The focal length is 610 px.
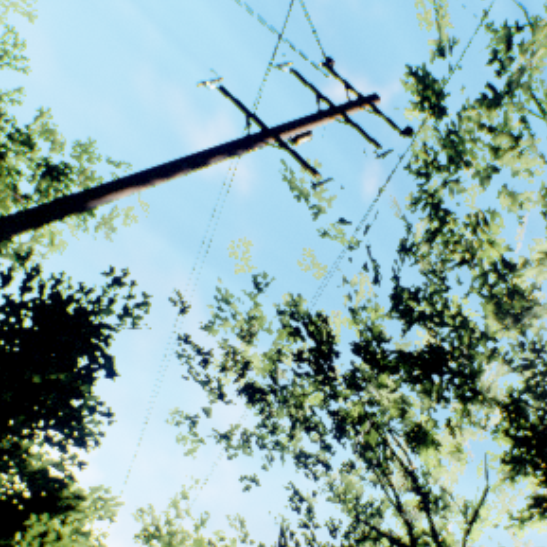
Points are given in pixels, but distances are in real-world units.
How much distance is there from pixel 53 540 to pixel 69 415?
6176 mm

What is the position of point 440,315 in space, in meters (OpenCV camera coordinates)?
(2.53, 0.64, 8.92)

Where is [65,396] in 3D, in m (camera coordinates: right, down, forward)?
(-2.92, 1.80, 8.83)

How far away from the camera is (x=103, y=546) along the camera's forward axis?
14.4 meters

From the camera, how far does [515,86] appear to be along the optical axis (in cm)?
894

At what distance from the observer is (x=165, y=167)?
8072 mm

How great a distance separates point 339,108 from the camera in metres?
10.6

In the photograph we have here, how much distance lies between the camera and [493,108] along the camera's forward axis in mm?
9368

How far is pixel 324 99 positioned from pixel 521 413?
248 inches

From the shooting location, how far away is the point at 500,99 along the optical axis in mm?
9450

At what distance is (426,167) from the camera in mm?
9459

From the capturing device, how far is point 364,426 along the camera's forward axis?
439 inches

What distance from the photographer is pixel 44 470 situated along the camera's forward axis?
7912 mm

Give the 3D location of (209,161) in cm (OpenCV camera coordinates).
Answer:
(-80, -142, 855)
